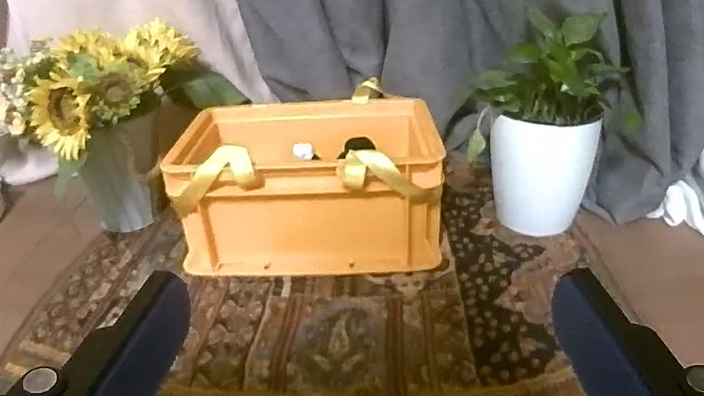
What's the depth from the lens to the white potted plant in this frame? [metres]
0.563

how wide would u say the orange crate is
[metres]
0.282

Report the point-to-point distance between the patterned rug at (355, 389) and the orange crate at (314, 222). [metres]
0.185

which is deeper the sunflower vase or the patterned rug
sunflower vase

